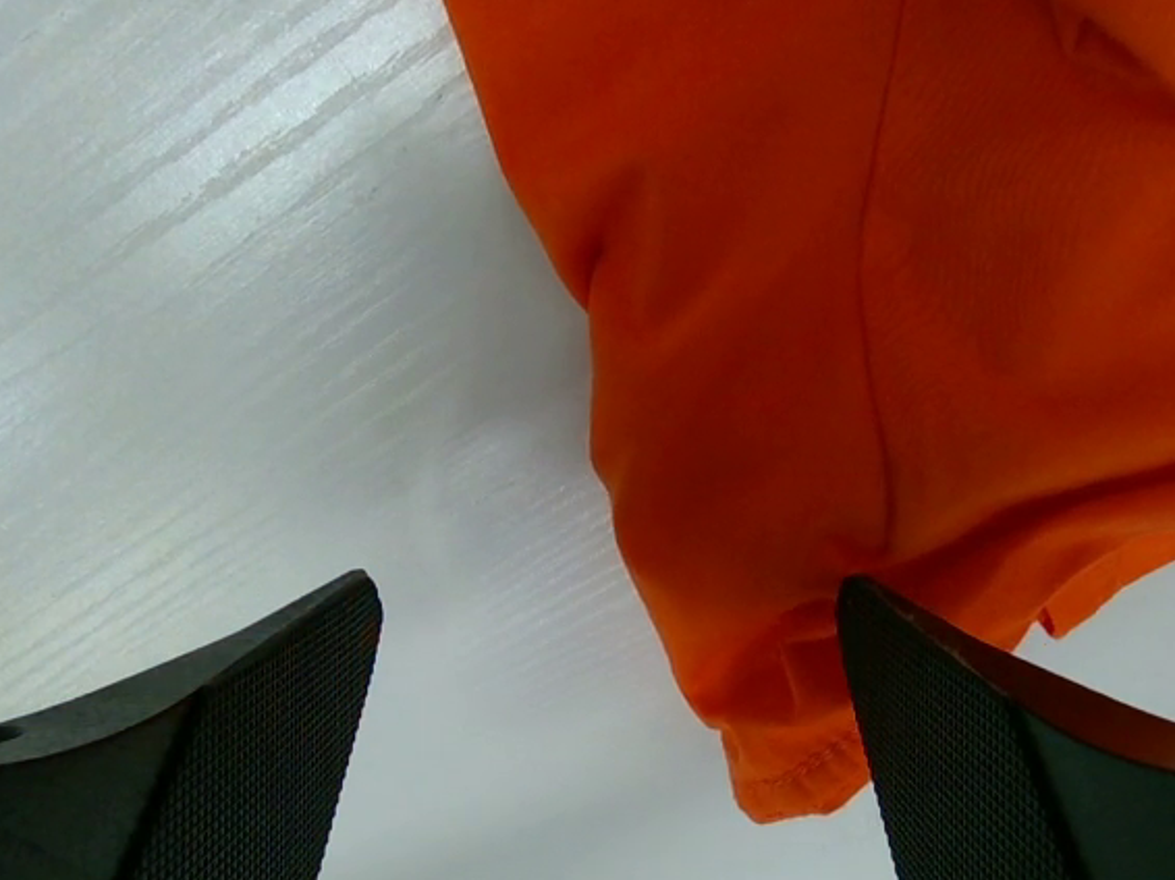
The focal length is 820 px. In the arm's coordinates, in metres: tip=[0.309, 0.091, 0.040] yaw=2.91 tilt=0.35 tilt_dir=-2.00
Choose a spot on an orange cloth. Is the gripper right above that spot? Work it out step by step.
Orange cloth: at (920, 264)
Where the gripper would land: (595, 506)
Offset right in the picture ≈ 0.051 m
Offset up in the picture ≈ 0.058 m
Picture right, in the arm's axes = (cos(yaw), sin(yaw)) = (cos(2.91), sin(2.91)) = (-0.973, 0.230)
Picture up, in the arm's axes = (-sin(yaw), cos(yaw)) = (-0.230, -0.973)
Move = offset right × picture right + offset up × picture up = 0.051 × (-0.973, 0.230) + 0.058 × (-0.230, -0.973) = (-0.063, -0.045) m
New position = tip + move = (0.309, 0.091) + (-0.063, -0.045) = (0.246, 0.046) m
Distance to move = √((-0.063)² + (-0.045)²) = 0.077 m
Lined up (within 0.02 m)? 0.077 ≥ 0.02, so no
